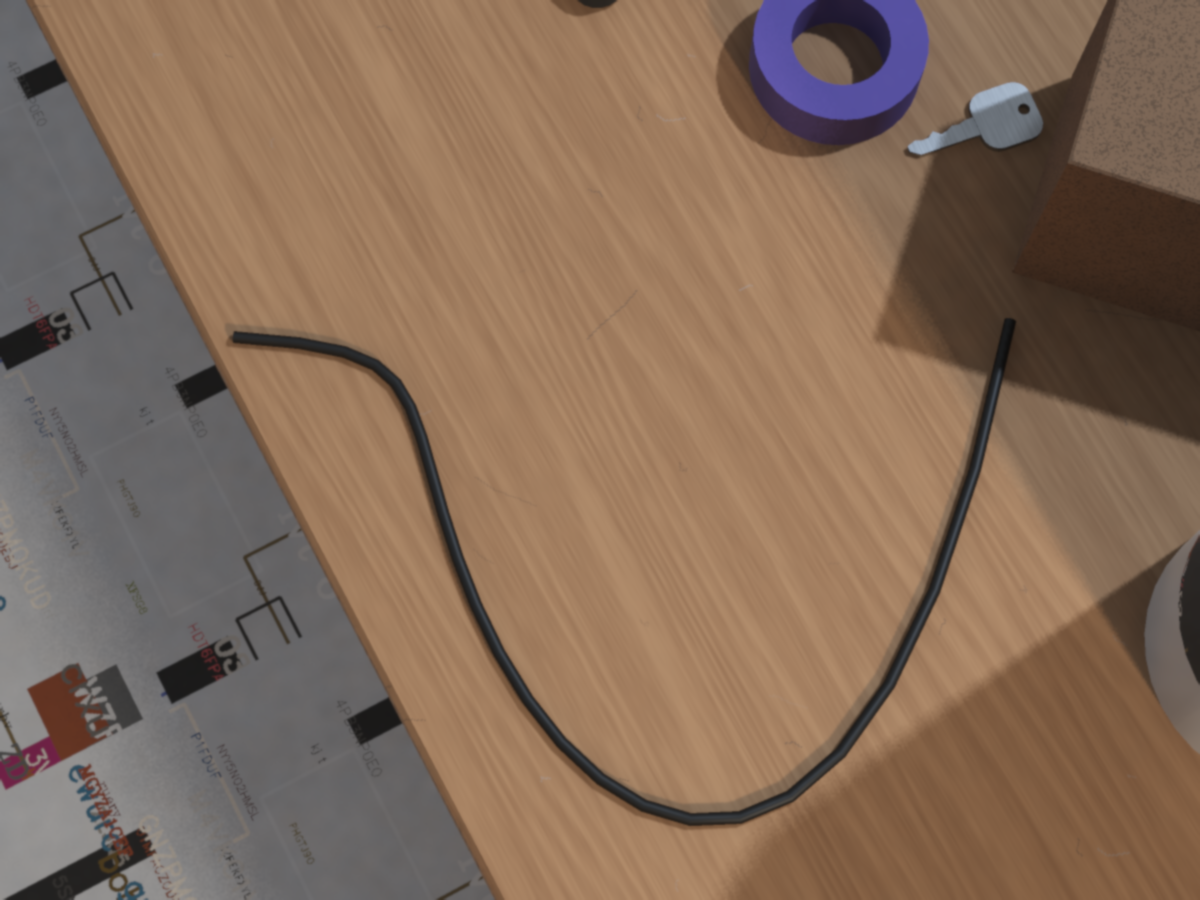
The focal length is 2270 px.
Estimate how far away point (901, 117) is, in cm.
73.9
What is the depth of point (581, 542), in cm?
69.6
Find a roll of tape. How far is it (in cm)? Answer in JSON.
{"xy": [829, 102], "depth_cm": 72.0}
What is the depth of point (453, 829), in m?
1.289
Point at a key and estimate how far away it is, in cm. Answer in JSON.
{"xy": [990, 122], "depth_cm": 73.6}
